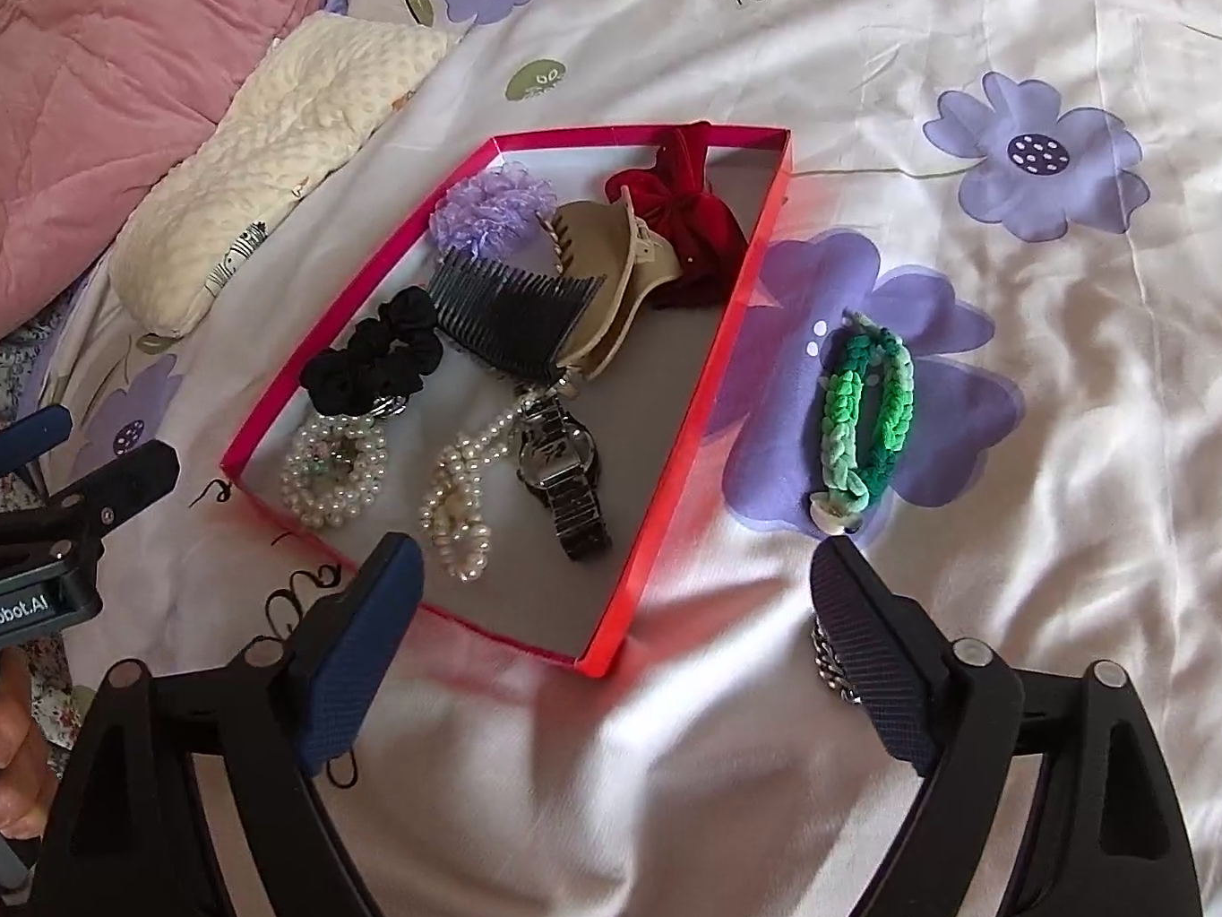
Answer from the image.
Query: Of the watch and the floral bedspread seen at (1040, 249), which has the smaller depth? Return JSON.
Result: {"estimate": "watch"}
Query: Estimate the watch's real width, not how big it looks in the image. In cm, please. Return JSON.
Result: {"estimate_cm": 2.6}
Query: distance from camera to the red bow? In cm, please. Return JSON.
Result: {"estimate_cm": 27.4}
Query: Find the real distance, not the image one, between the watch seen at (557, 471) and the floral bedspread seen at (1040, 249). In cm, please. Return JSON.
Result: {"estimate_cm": 27.5}
